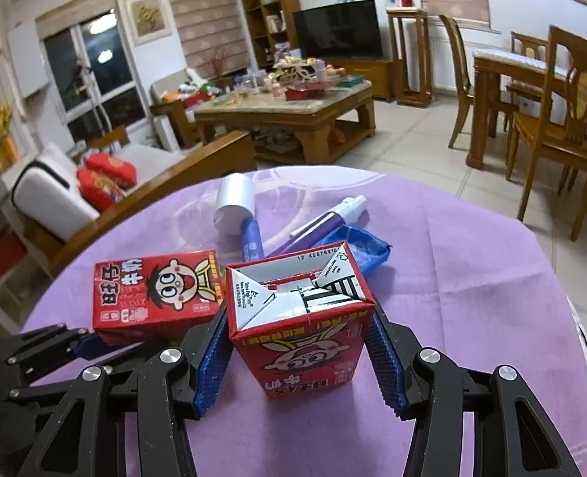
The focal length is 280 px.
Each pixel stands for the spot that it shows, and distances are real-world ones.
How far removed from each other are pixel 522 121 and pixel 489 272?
1517 millimetres

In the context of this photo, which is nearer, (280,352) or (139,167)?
(280,352)

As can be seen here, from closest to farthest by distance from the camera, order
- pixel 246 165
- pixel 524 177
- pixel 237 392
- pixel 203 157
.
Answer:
pixel 237 392, pixel 203 157, pixel 246 165, pixel 524 177

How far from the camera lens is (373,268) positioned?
18.6cm

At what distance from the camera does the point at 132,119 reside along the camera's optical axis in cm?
286.7

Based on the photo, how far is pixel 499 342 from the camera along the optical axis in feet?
0.432

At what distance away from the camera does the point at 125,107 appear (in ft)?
8.992

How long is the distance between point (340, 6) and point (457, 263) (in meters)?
3.557

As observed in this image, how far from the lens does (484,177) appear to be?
4.782ft

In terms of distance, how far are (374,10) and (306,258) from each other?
3.405 meters

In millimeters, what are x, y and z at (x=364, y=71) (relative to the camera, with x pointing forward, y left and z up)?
(2677, -796, 1883)

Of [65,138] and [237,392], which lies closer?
[237,392]

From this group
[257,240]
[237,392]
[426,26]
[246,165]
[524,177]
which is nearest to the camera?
[237,392]

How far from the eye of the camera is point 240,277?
0.319 ft

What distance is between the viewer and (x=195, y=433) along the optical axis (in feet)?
0.438

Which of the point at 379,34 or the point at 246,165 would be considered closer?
the point at 246,165

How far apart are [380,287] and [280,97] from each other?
192.3 centimetres

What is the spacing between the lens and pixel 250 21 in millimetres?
3264

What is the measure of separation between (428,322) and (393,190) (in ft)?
0.481

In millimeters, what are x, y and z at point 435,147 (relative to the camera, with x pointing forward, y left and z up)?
(1829, -1068, 689)

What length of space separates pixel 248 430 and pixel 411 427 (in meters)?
0.091

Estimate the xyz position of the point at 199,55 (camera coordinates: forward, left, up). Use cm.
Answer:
(306.9, 129.0, 250.2)

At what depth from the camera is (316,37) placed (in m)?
2.875
